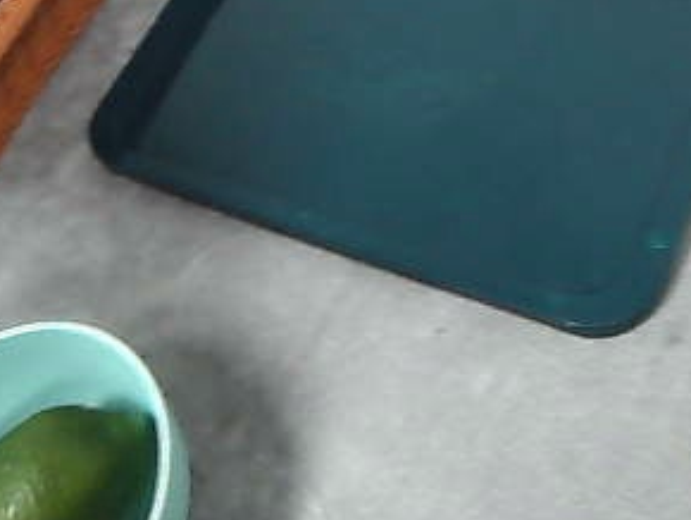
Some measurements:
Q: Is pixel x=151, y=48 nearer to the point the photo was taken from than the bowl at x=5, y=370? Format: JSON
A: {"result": false}
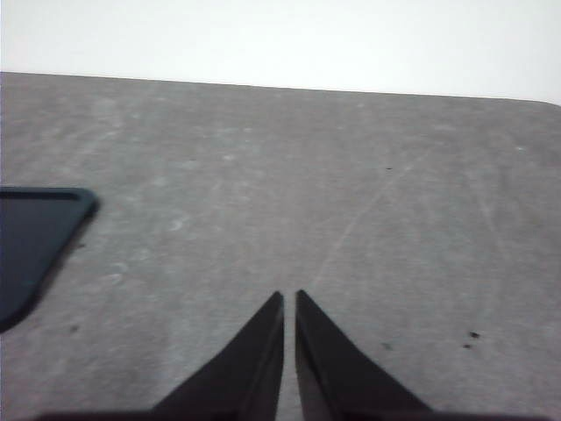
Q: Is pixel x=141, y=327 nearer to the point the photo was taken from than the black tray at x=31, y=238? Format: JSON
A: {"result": true}
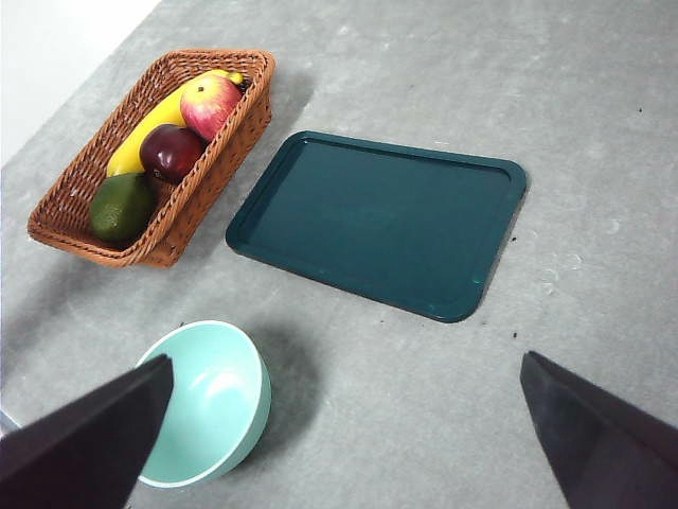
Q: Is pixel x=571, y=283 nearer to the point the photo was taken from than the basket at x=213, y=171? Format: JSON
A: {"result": true}
